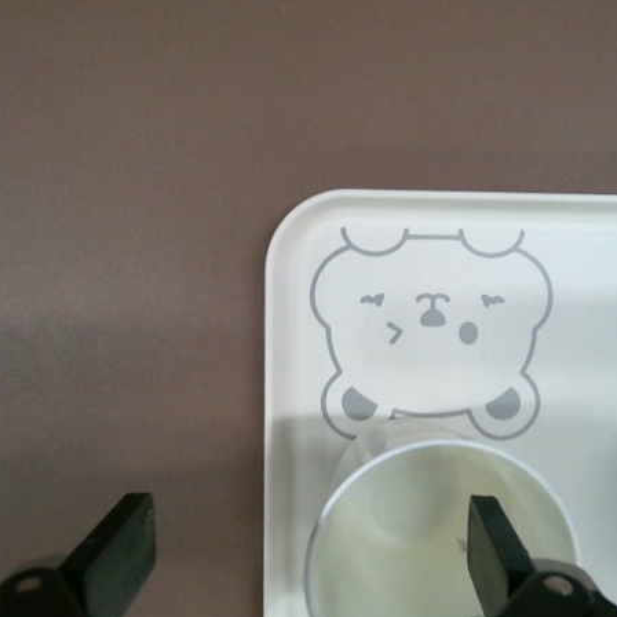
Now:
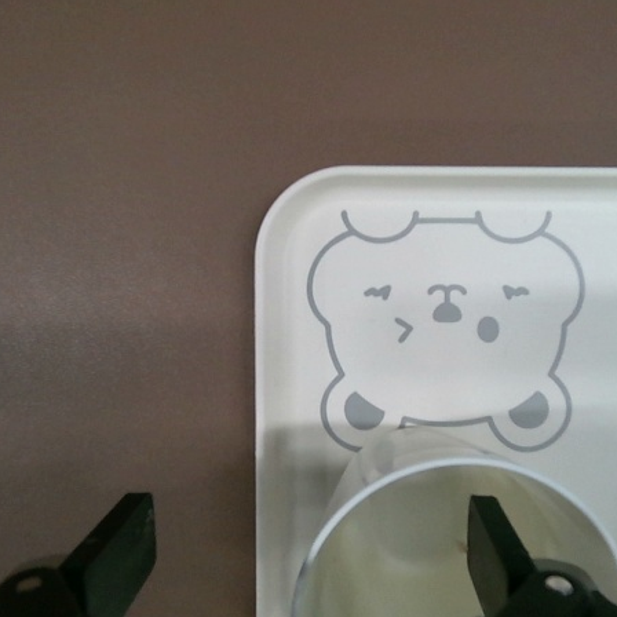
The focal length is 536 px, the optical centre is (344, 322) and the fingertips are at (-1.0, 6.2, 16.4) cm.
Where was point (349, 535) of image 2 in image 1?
[345, 513]
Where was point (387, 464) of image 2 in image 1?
[381, 449]
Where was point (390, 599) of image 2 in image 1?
[381, 568]
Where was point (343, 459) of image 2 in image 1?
[341, 446]
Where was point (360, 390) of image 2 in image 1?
[356, 385]
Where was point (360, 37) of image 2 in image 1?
[359, 73]
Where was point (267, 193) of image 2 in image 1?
[276, 211]
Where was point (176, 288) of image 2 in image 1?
[193, 294]
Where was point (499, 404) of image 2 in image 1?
[477, 398]
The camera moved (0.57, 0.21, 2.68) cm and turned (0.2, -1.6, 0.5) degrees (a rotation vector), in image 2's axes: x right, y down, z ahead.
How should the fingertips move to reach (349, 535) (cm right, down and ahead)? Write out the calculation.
Match in image 1: (345, 513)
Lens distortion: small
Without the rotation = (345, 513) rotated by (-0.2, 1.6, -0.5) degrees = (362, 515)
Parallax in y = 515 - 535 = -20 px
Pixels from centre = 515 - 322 = 193 px
Depth = (focal length · move down - pixels from centre · move ahead) / parallax = (536 · 0.21 - 193 · 2.68) / (-20) = (112.56 - 517.24) / (-20) = -404.68 / (-20) = 20.2 cm
Right of the camera = (x - centre x) · depth / focal length = (349 - 344) · 20.2 / 536 = 0.2 cm
Down from the camera = (y - centre y) · depth / focal length = (535 - 322) · 20.2 / 536 = 8.0 cm
Offset = (right, down, depth) - fingertips = (0.2, 8.0, 20.2) - (-1.0, 6.2, 16.4) = (1.2, 1.8, 3.8) cm
Would closing now pinch that exact spot? no
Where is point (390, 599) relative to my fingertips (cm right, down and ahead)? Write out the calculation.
Match in image 1: (381, 568)
Lens distortion: small
Without the rotation = (381, 568) rotated by (-0.2, 1.6, -0.5) degrees = (398, 570)
Parallax in y = 570 - 599 = -29 px
Pixels from centre = 570 - 322 = 248 px
Depth = (focal length · move down - pixels from centre · move ahead) / parallax = (536 · 0.21 - 248 · 2.68) / (-29) = (112.56 - 664.64) / (-29) = -552.08 / (-29) = 19.0 cm
Right of the camera = (x - centre x) · depth / focal length = (390 - 344) · 19.0 / 536 = 1.6 cm
Down from the camera = (y - centre y) · depth / focal length = (599 - 322) · 19.0 / 536 = 9.8 cm
Offset = (right, down, depth) - fingertips = (1.6, 9.8, 19.0) - (-1.0, 6.2, 16.4) = (2.6, 3.6, 2.6) cm
Would closing now pinch that exact spot? no
